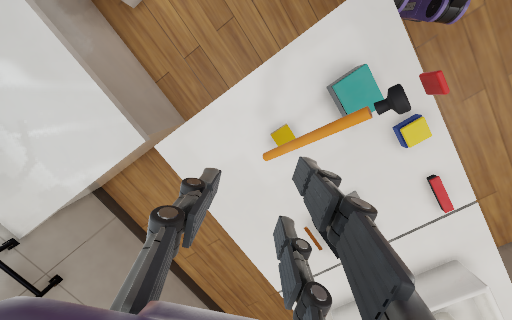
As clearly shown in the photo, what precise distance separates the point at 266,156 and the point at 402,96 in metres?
0.27

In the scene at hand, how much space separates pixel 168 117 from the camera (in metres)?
1.20

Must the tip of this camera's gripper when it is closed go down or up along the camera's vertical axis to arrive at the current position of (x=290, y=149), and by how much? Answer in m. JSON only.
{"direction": "up", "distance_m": 0.052}

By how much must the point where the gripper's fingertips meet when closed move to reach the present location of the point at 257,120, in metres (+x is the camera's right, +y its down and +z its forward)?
(0.007, -0.132, 0.373)

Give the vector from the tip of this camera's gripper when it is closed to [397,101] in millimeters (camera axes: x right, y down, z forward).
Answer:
(203, -113, 138)

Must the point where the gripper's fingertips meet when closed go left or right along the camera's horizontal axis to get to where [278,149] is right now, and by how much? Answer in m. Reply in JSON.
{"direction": "right", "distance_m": 0.052}

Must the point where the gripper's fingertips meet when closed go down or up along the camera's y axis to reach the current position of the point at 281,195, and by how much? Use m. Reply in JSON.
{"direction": "down", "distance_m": 0.073}

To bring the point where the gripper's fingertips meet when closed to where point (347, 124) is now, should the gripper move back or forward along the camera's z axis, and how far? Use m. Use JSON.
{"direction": "forward", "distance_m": 0.197}

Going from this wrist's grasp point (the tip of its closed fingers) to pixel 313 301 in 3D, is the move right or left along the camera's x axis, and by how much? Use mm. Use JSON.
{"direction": "right", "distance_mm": 31}

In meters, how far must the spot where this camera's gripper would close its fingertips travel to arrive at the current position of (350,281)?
0.08

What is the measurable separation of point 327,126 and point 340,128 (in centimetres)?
2.3

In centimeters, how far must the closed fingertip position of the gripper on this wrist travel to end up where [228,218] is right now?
50.0

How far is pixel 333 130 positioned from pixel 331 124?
0.037ft

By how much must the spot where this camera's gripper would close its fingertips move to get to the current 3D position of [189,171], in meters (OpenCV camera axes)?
(-0.187, 0.003, 0.427)

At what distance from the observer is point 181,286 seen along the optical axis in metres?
1.70

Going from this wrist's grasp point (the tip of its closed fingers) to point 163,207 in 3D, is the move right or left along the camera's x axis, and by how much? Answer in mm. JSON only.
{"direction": "left", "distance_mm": 41}

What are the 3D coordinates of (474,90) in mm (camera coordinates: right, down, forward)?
(1349, -429, 1232)

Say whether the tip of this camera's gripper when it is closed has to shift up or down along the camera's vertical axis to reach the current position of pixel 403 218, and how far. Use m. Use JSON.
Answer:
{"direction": "down", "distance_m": 0.142}

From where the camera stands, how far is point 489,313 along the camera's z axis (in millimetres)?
590

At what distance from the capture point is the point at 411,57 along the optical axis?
0.46 metres
